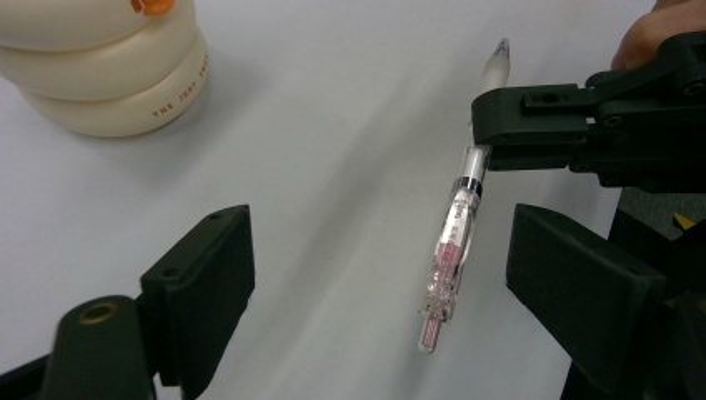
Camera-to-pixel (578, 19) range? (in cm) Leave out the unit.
31.8
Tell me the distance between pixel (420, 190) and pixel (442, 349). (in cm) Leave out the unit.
9.3
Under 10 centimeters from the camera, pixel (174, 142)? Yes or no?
no
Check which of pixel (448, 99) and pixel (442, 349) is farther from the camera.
pixel (448, 99)
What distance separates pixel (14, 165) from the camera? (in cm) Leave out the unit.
20.0
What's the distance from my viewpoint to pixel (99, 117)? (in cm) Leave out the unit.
19.1
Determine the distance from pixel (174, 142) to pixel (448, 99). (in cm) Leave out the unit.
18.8
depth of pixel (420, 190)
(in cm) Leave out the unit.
22.9
